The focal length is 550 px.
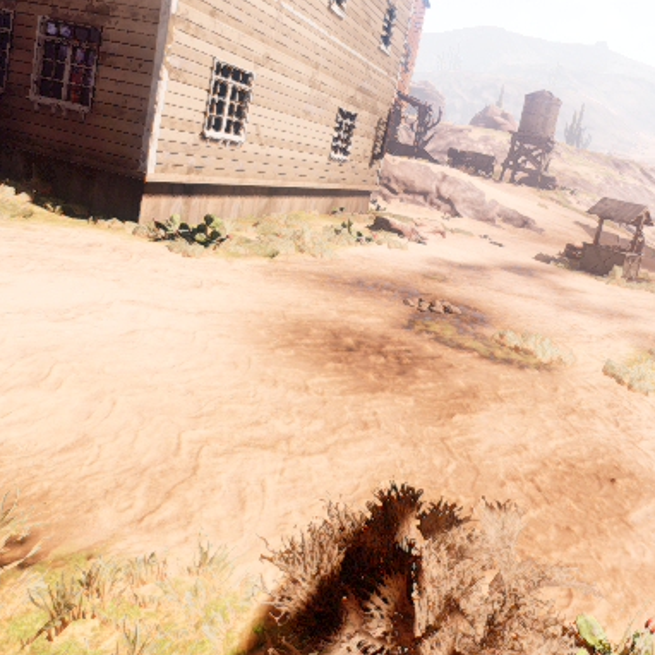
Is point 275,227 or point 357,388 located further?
point 275,227

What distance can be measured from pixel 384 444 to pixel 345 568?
174cm

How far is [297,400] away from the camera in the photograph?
488cm

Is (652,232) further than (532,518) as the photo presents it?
Yes

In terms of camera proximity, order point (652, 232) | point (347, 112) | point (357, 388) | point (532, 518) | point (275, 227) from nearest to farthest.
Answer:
point (532, 518) → point (357, 388) → point (275, 227) → point (347, 112) → point (652, 232)

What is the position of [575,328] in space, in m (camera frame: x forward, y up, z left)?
(8.82, -0.02, -4.18)

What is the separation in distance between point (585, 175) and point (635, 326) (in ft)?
142

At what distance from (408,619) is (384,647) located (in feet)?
0.67

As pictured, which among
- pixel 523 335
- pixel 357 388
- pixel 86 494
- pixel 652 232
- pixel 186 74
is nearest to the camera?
pixel 86 494

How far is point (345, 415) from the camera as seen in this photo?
15.5ft

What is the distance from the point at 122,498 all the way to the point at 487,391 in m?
3.56

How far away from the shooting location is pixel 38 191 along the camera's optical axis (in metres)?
10.6

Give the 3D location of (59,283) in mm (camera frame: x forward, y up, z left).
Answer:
(6766, 559, 2966)

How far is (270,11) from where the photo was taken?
11356mm

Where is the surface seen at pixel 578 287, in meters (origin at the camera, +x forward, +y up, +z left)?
(12.82, 0.98, -6.23)

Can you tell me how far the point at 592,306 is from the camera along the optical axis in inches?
432

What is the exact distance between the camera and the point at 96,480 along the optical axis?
356cm

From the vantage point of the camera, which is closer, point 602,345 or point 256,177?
point 602,345

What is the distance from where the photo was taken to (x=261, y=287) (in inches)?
318

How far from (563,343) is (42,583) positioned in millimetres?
6942

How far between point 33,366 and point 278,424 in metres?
1.98

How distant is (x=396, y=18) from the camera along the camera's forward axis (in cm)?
1744

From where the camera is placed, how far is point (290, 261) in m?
9.95
